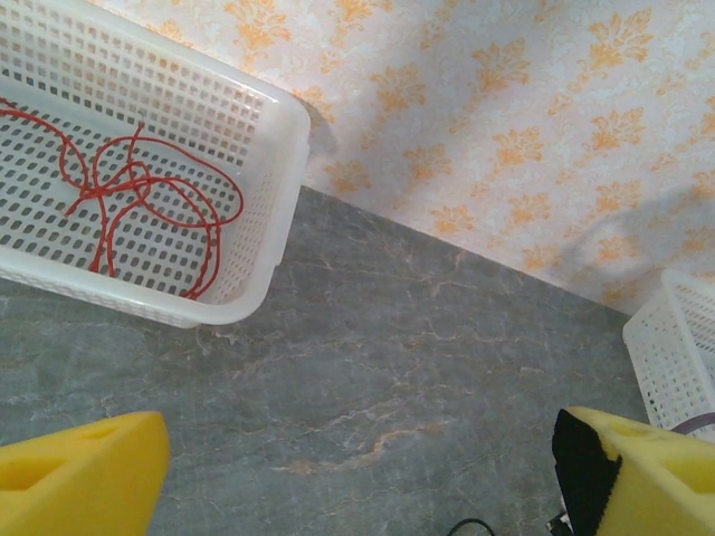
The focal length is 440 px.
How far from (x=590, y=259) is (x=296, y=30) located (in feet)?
1.520

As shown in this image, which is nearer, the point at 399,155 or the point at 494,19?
the point at 494,19

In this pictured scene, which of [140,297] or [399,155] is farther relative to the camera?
[399,155]

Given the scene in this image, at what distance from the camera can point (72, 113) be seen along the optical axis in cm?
43.5

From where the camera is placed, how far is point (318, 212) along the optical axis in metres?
0.517

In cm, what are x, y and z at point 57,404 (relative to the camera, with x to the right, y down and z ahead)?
(-21.2, 9.8, 31.3)

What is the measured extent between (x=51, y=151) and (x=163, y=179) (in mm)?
106

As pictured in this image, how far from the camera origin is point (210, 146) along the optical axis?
46.5 centimetres

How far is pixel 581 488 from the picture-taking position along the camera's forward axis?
0.083 m

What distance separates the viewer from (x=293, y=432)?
371 millimetres

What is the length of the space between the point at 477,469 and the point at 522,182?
0.311 metres

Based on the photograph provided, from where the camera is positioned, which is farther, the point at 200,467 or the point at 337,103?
the point at 337,103

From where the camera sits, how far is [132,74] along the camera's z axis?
1.368ft

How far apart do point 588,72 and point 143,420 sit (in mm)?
449

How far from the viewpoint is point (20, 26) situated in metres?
0.391

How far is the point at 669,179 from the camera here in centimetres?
47.4

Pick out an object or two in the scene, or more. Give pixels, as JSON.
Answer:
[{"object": "red cable", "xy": [135, 184]}]

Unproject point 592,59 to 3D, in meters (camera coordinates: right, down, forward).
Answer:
(0.212, -0.185, 0.384)
